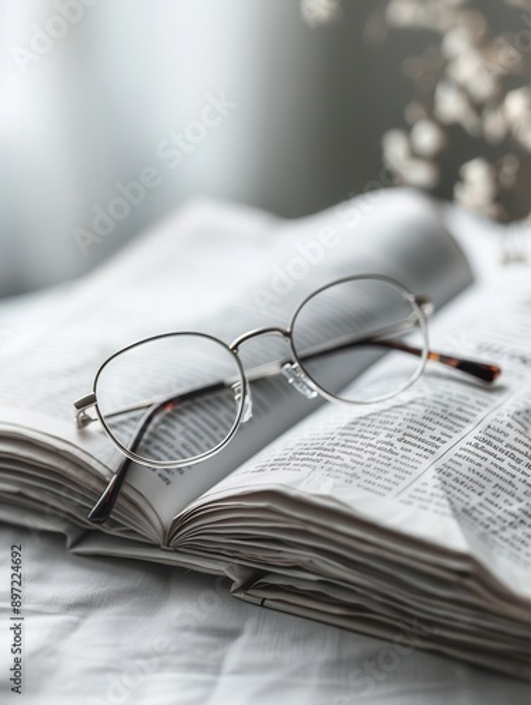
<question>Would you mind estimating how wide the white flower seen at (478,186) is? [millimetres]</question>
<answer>Close to 23 millimetres.</answer>
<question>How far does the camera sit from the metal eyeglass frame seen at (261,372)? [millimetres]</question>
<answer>Roughly 535 millimetres.</answer>
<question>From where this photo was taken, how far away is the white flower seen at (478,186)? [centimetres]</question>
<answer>The white flower seen at (478,186) sits about 74.6 centimetres away.</answer>
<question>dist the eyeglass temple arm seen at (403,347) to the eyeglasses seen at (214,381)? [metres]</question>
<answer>About 0.082 metres apart.</answer>
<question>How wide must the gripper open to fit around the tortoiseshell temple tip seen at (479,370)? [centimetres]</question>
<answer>Just about 0.6 centimetres.</answer>
